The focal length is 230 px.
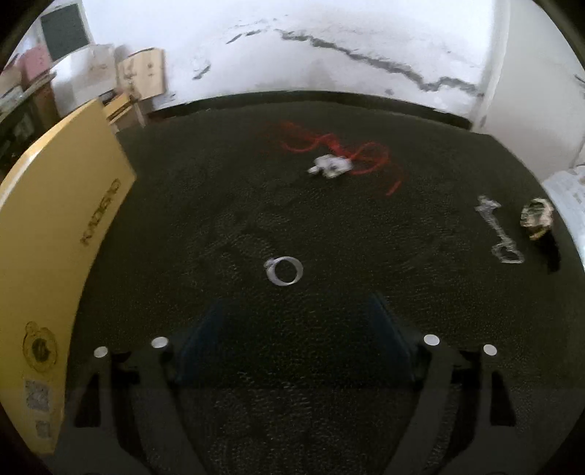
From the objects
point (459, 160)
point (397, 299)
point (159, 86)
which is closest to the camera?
point (397, 299)

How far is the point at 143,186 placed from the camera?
19.8cm

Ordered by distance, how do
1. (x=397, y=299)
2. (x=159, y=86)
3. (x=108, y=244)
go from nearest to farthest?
(x=397, y=299), (x=108, y=244), (x=159, y=86)

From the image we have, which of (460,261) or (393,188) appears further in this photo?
(393,188)

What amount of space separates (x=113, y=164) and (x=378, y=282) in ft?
0.826

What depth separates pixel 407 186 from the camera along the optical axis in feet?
0.616

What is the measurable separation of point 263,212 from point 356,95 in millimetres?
1456

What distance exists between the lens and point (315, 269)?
0.469 feet

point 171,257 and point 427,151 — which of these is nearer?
point 171,257

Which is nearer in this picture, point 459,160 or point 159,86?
point 459,160

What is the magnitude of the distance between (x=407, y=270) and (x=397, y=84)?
1553 mm

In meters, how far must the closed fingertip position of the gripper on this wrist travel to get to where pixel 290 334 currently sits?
0.023

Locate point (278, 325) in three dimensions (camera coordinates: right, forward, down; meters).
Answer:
(-0.008, 0.122, 0.051)

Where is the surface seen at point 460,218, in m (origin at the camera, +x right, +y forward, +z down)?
(0.156, 0.167, -0.017)

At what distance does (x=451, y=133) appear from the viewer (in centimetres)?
27.1

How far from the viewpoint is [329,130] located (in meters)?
0.244

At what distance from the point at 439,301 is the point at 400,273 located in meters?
0.036

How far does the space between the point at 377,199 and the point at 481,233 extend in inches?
4.40

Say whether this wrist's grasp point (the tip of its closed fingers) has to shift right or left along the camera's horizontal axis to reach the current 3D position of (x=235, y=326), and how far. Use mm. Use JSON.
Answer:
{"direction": "left", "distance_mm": 34}

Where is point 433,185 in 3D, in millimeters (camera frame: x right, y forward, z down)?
(142, 190, -52)

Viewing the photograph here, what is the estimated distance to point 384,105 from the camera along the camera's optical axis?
49.19 inches

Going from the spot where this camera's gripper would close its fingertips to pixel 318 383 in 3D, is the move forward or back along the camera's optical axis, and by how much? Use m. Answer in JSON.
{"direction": "back", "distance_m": 0.028}

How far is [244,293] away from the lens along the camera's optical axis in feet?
0.439

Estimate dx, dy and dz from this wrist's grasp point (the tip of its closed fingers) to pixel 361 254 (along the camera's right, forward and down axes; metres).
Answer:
(0.047, 0.018, -0.023)

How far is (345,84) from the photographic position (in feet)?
3.840

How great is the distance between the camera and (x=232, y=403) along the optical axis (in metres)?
0.094

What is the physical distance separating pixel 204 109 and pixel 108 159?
1.473 m
